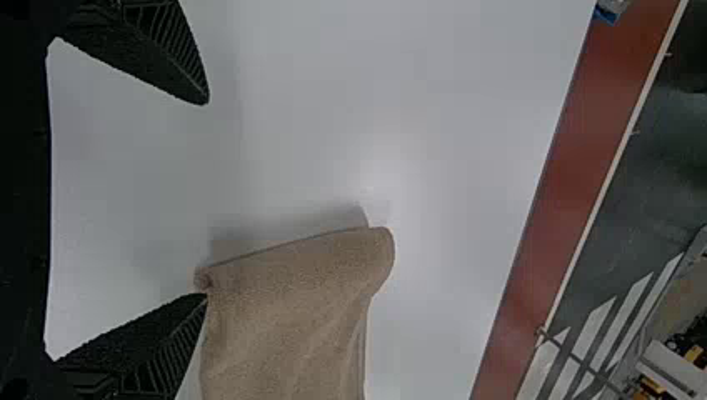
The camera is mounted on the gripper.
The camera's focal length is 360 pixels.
Pick the farther one: the spot at pixel column 506, row 122 or the spot at pixel column 376, row 200. spot at pixel column 506, row 122
what is distance of the spot at pixel column 536, row 315 to the camera
(Unit: cm) 313.1
What's the depth to the spot at pixel column 672, row 140 (cm)? 305.9
how far is the spot at pixel column 102, row 144 from the spot at pixel column 536, row 315 in real life
(Unit: cm) 355.8
what depth is the spot at pixel column 274, row 357 at
(Unit: cm) 33.9
Need to know if the spot at pixel column 102, row 144 is further from the camera than the spot at pixel column 631, row 104. Write 1 for yes and 0 for no. 0
Please compute the straight-line distance between the spot at pixel column 376, row 200 and the spot at pixel column 672, row 140. (Unit: cm) 386.4
